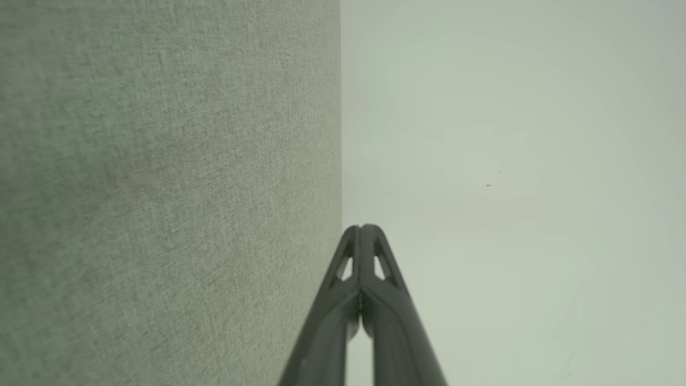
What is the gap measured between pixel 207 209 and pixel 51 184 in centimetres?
6.4

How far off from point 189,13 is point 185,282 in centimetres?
10.5

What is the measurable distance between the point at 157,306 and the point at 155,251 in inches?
0.85

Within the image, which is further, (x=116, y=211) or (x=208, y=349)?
(x=208, y=349)

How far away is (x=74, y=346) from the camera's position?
0.10 m

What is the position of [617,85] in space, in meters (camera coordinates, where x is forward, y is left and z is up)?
(0.444, -0.361, 0.144)

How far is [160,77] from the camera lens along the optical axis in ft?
0.40

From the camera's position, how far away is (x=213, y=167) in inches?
6.01

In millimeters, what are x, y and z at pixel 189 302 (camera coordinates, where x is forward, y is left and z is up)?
(144, 66, -47)

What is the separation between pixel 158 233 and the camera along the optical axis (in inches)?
4.91

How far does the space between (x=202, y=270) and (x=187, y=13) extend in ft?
0.34

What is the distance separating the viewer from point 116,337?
0.11 metres

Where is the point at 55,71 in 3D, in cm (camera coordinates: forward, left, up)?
(9.2, 7.5, 3.2)

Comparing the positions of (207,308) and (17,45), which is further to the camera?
(207,308)

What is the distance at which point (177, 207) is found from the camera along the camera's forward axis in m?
0.13

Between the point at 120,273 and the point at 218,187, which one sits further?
the point at 218,187

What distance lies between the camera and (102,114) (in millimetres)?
101

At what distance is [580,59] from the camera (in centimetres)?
45.1

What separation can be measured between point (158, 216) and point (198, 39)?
0.230 feet

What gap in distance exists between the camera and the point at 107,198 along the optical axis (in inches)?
4.14

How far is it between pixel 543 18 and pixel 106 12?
51.4 cm
